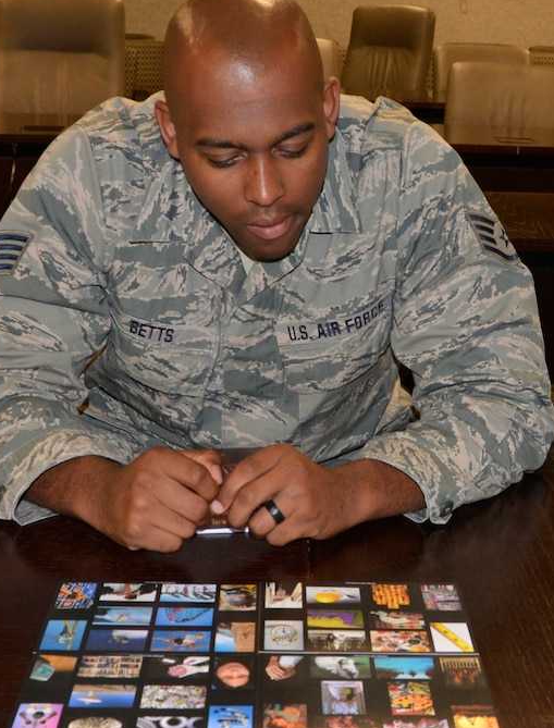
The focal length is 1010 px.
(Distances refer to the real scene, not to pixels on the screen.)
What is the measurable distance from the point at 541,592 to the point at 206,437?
67 cm

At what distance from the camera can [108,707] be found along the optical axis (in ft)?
2.57

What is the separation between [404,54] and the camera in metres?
6.36

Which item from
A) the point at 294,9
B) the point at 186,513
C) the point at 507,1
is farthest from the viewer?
the point at 507,1

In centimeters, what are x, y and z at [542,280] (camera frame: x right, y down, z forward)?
(66, -21, 251)

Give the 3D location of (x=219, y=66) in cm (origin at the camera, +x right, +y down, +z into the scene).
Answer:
(-7, -35, 119)

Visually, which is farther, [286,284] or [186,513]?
[286,284]

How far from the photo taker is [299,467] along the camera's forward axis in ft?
3.55

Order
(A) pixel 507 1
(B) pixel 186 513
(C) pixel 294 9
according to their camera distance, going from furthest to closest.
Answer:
(A) pixel 507 1 > (C) pixel 294 9 > (B) pixel 186 513

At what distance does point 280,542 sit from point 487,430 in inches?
13.1

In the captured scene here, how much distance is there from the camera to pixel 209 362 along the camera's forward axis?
1437mm

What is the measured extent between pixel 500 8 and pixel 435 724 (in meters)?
8.74

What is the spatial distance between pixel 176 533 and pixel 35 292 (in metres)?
0.44

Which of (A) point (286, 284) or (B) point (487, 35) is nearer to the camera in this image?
(A) point (286, 284)

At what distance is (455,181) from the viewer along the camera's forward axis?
142 cm

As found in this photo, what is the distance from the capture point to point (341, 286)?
1.44 meters

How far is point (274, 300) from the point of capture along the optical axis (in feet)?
4.70

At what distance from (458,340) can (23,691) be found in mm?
764

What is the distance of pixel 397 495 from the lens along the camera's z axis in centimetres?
113

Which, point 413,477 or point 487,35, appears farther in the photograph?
point 487,35

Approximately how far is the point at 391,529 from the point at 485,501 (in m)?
0.14

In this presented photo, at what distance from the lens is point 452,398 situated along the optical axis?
1.32m

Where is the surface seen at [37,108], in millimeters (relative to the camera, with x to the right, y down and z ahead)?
(-1036, -1106, 4400)
